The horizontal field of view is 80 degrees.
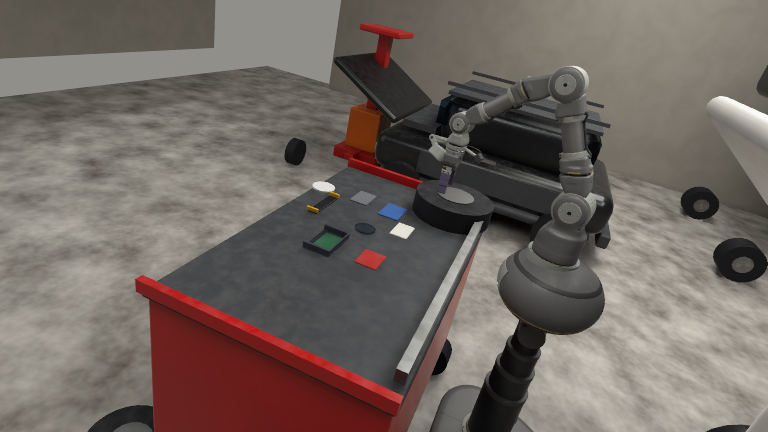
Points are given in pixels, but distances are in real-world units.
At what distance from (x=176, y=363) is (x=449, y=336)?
1757 millimetres

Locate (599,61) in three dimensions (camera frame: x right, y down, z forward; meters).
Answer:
(2.973, -2.131, 6.301)

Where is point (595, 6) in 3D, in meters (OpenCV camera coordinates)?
(2.822, -2.795, 6.095)

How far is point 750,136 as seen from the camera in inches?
41.04

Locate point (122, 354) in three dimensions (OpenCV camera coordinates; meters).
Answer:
(-1.220, 0.646, 2.131)

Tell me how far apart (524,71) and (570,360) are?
5.05m

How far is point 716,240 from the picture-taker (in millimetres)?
5053

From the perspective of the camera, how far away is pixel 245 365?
3.827 feet

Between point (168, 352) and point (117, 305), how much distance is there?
1.39 meters

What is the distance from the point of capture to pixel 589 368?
270.3 centimetres

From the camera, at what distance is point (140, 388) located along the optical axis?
6.533 feet

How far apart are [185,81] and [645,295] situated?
20.493 ft

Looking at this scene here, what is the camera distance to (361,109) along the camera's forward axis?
4858mm

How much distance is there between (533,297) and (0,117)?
5.01 metres

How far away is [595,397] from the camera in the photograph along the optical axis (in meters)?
2.50

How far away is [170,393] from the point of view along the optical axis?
1338 millimetres

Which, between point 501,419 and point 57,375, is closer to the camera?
point 501,419

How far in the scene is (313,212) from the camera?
5.793ft

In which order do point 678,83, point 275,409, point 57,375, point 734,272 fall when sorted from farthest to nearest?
point 678,83 → point 734,272 → point 57,375 → point 275,409

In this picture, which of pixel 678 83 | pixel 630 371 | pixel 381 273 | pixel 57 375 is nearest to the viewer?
pixel 381 273

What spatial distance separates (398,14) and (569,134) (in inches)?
253.82

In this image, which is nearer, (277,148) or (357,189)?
(357,189)

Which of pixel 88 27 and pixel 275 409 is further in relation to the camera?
pixel 88 27
